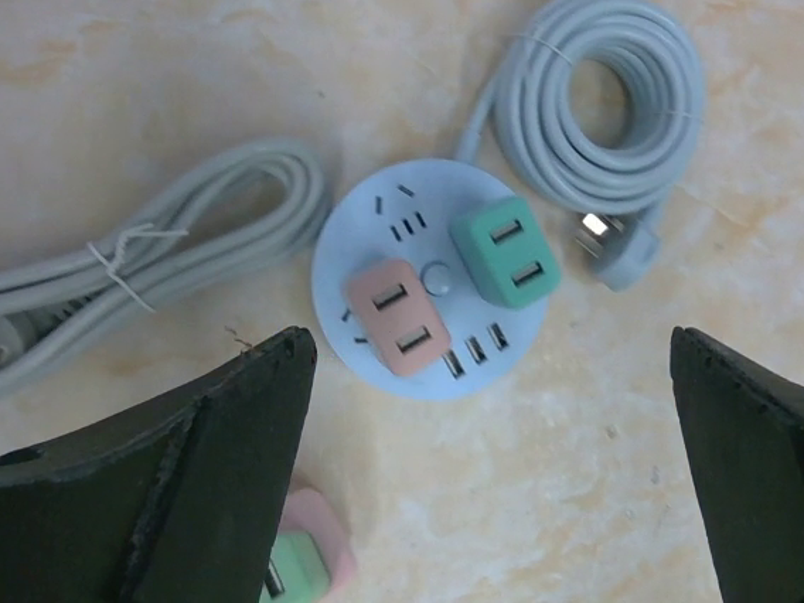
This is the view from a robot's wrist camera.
> Lateral offset direction of the socket at column 391, row 220 relative to the TCP: left or right?
left
> What distance separates the teal plug at column 500, row 241 from the camera? (Unit: centimeters) Number only.
23.0
> From this vantage point, how far off is the socket at column 391, row 220? (Unit: centimeters) Number only.
26.7
